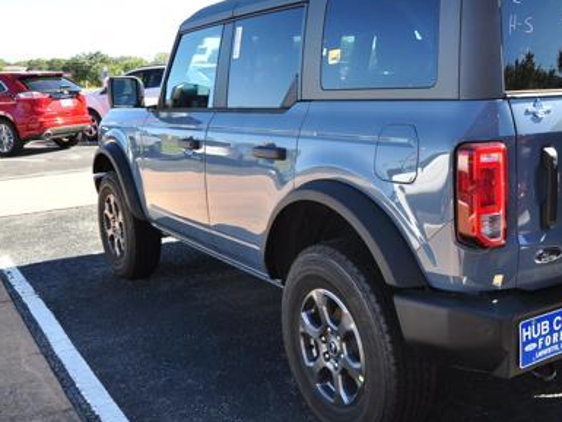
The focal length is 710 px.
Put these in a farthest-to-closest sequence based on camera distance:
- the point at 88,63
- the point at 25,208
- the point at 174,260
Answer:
the point at 88,63 → the point at 25,208 → the point at 174,260

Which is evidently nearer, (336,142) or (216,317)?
(336,142)

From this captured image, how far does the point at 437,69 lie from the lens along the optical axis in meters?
2.43

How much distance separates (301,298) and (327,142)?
0.68 meters

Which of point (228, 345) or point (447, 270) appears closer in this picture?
point (447, 270)

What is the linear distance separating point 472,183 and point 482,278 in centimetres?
33

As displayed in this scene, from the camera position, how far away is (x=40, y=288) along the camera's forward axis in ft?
18.1

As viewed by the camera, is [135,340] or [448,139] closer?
[448,139]

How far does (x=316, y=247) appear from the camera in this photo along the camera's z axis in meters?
2.89

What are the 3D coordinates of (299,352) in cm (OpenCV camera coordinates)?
(8, 62, 310)

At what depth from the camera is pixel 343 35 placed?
117 inches

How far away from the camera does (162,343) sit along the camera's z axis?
164 inches

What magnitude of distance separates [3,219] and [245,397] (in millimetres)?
5980

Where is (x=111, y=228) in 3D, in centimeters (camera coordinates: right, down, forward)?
(-130, 13, 563)

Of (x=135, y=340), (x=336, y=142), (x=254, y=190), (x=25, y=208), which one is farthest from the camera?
(x=25, y=208)

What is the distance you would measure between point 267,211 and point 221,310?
150 cm

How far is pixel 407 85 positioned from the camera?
2.56 meters

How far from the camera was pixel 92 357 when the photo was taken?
159 inches

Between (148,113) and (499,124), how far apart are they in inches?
119

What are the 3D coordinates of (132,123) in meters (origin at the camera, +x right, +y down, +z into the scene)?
(-1.01, -0.60, 4.97)

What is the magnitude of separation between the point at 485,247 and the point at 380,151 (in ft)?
1.79

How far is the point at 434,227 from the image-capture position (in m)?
2.39

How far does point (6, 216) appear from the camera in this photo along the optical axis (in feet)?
28.4
